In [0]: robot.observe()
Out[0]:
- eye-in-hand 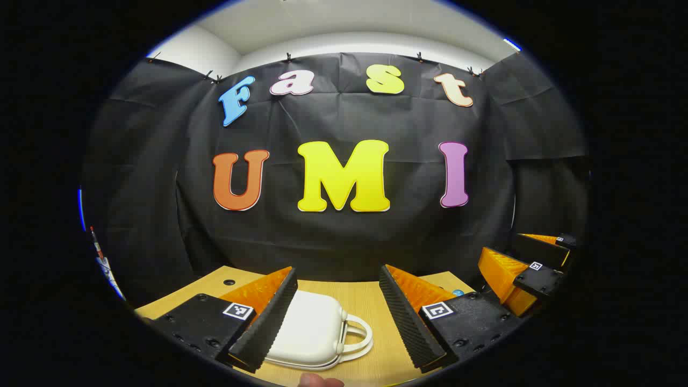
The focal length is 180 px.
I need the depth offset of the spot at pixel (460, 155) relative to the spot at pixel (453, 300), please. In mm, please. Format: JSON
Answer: {"result_mm": 555}
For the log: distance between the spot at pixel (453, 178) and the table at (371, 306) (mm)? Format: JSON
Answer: {"result_mm": 636}
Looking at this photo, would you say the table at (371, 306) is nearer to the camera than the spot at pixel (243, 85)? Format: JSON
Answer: {"result": true}
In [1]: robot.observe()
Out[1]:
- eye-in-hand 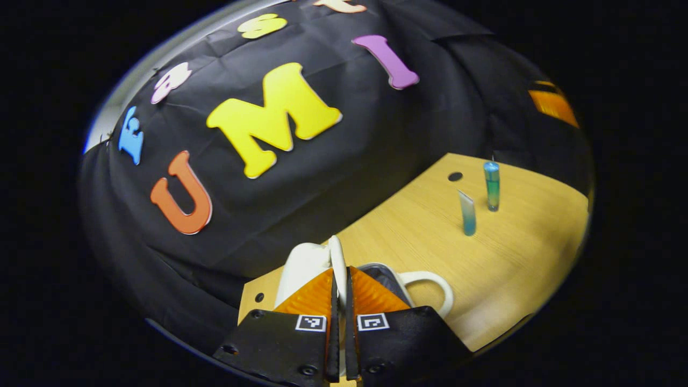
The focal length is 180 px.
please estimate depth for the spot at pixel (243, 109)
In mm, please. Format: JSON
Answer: {"result_mm": 391}
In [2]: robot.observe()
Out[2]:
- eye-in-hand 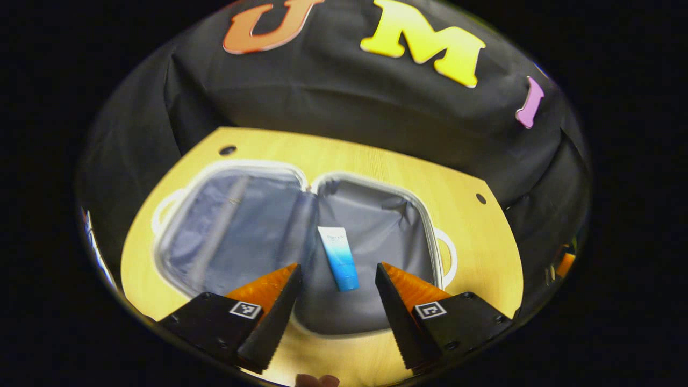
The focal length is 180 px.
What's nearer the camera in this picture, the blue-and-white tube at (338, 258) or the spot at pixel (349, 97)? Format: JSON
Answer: {"result": "blue-and-white tube at (338, 258)"}
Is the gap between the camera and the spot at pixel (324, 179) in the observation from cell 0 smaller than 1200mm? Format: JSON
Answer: {"result": true}
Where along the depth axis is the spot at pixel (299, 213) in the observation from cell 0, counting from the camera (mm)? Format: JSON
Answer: {"result_mm": 624}
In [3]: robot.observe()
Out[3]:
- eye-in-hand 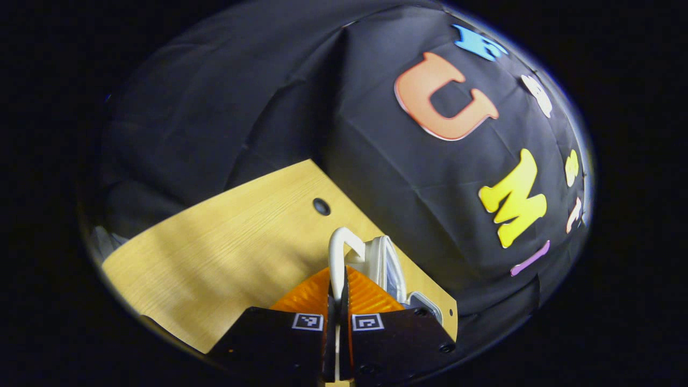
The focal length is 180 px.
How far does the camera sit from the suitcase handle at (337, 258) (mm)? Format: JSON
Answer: {"result_mm": 118}
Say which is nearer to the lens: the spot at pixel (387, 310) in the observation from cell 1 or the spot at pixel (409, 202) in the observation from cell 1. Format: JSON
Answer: {"result": "spot at pixel (387, 310) in the observation from cell 1"}
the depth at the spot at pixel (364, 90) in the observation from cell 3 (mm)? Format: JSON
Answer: {"result_mm": 381}
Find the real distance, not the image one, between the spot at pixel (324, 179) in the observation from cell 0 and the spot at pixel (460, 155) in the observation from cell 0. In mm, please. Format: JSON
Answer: {"result_mm": 604}
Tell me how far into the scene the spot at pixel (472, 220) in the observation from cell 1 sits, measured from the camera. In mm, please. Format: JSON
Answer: {"result_mm": 271}
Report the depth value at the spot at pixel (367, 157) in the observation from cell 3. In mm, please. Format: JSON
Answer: {"result_mm": 461}
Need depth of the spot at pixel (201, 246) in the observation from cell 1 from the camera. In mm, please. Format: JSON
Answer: {"result_mm": 487}
